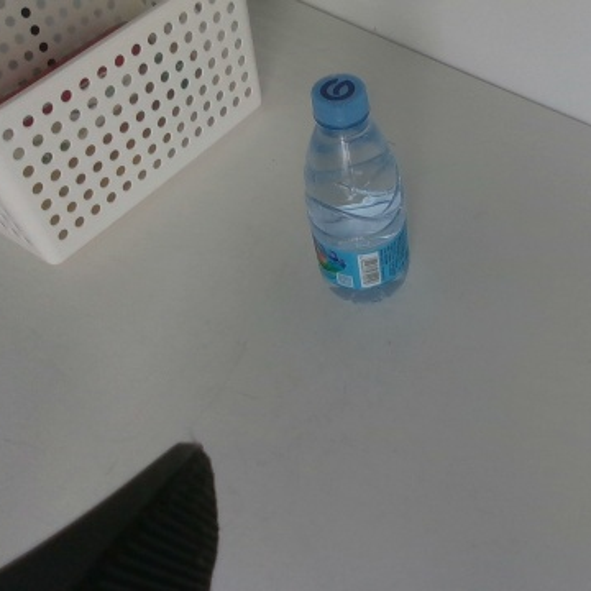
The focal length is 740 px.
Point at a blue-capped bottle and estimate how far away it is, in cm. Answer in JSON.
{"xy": [353, 183], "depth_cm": 43.9}
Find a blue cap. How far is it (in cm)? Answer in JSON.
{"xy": [339, 91], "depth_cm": 41.5}
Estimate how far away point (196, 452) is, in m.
0.111
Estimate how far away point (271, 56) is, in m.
0.740
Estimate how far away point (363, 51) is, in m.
0.736
